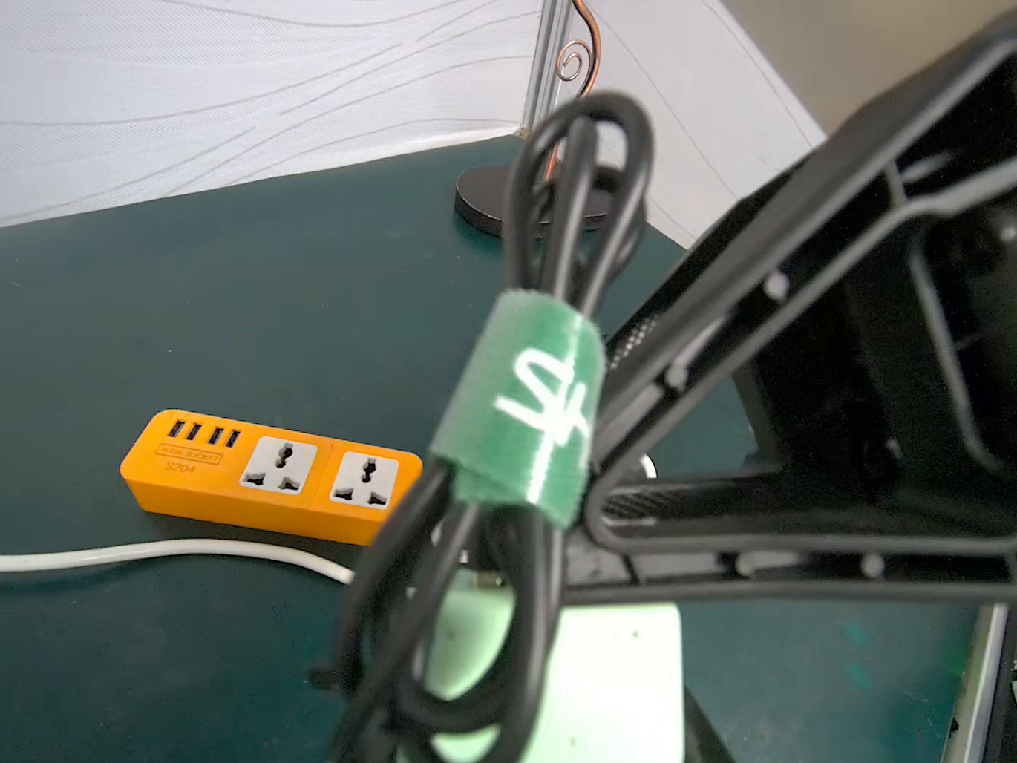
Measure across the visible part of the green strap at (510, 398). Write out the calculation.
Physical span ≈ 2.0 cm
Opposite edges: (458, 384), (593, 421)
Span in pixels = √((593 − 458)² + (421 − 384)²) = 140 px
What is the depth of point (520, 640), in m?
0.07
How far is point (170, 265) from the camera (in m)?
0.41
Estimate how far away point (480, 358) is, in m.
0.07
